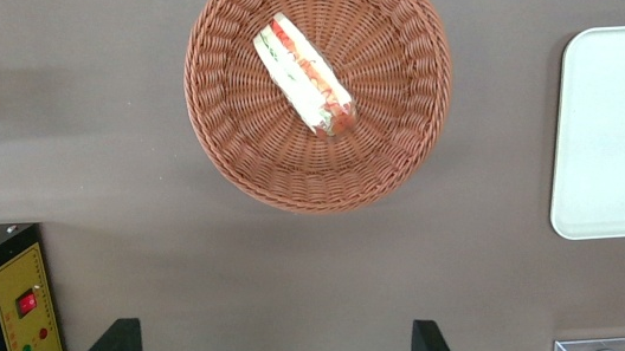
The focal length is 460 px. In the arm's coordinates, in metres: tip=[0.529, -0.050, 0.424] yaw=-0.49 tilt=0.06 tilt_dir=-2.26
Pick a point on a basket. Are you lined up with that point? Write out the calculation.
Basket: at (373, 25)
Spot straight below the gripper: (306, 147)
Offset right in the image ≈ 0.079 m
Offset up in the image ≈ 0.142 m
Image right, in the arm's axes = (cos(yaw), sin(yaw)) = (cos(-0.49), sin(-0.49)) = (0.882, -0.471)
Image up, in the arm's axes = (-sin(yaw), cos(yaw)) = (0.471, 0.882)
Move = offset right * image right + offset up * image up = 0.079 * (0.882, -0.471) + 0.142 * (0.471, 0.882) = (0.137, 0.088) m
Target = tip + move = (0.529, -0.050) + (0.137, 0.088) = (0.666, 0.038) m
Distance to move = sqrt(0.137^2 + 0.088^2) = 0.163 m
Lined up (within 0.02 m)? 0.163 >= 0.02, so no
